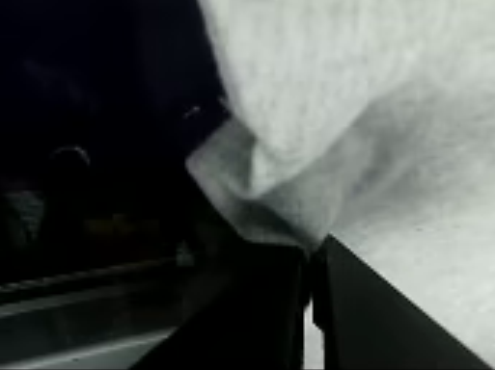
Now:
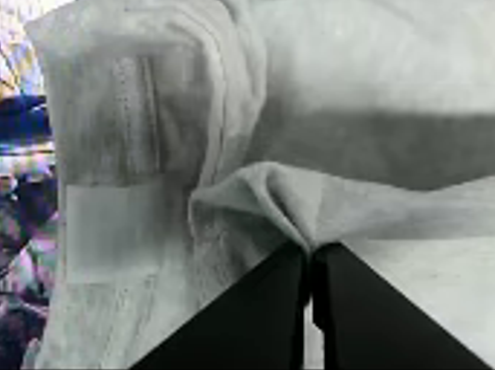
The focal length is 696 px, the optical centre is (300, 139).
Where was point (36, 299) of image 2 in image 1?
out of view
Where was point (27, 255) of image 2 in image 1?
out of view
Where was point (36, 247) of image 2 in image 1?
out of view
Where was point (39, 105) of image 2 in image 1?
out of view
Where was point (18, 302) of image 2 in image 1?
out of view
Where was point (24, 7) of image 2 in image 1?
out of view
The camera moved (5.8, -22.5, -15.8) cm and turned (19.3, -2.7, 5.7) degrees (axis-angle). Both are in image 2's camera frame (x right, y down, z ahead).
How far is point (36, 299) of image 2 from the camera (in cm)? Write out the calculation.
In image 1: out of view, so can't triangulate
Estimated depth ≈ 23.1 cm
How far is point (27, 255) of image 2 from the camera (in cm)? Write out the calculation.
In image 1: out of view, so can't triangulate
Estimated depth ≈ 22.7 cm
